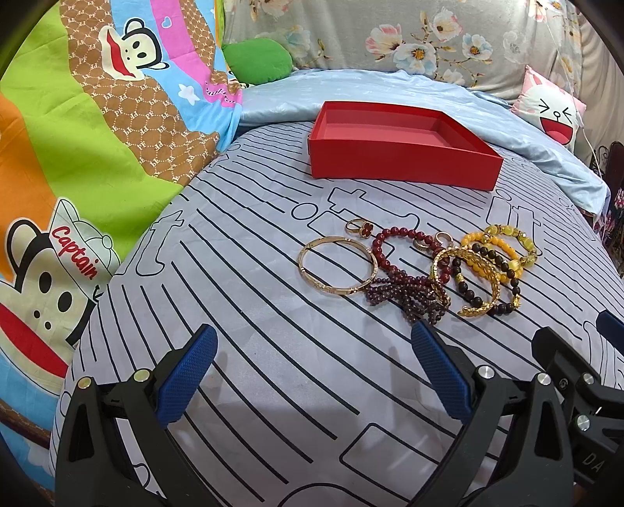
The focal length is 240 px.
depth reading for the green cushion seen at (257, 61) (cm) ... 75
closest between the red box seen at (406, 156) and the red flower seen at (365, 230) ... red flower
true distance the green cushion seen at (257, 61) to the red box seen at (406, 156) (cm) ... 93
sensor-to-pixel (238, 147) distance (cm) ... 36
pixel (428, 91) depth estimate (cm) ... 67
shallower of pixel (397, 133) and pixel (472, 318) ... pixel (472, 318)
